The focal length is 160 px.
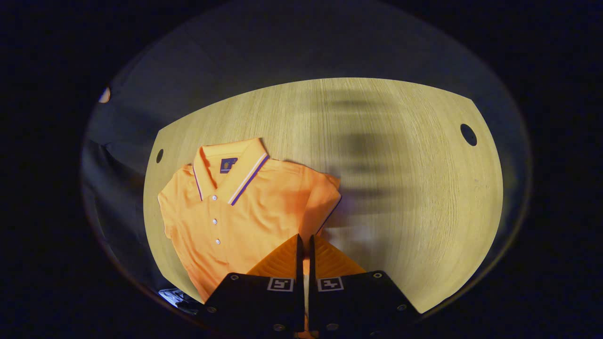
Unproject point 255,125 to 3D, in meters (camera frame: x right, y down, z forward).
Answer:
(-0.088, -0.100, 0.256)

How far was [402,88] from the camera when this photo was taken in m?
0.204

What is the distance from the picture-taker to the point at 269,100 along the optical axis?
0.262m

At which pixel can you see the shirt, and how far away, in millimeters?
[235, 216], 220 millimeters

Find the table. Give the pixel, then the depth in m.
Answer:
(400, 189), 0.170 m

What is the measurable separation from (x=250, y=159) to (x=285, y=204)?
9.7 centimetres

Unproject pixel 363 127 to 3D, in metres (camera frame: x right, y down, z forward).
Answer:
(0.094, -0.079, 0.208)

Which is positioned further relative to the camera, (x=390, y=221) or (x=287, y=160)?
(x=287, y=160)

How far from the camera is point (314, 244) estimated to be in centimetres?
11.9

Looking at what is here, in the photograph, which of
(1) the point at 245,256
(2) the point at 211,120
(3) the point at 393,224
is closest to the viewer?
(3) the point at 393,224

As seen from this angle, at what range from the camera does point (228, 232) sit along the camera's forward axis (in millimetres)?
215

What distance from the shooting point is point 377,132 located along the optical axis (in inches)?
7.90

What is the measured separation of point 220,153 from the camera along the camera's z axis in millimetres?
260

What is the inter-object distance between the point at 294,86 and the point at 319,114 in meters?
0.102

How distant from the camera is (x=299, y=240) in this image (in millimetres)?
128

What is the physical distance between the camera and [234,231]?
8.40 inches

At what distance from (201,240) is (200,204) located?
8.4cm

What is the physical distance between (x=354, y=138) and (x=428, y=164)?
0.414 feet
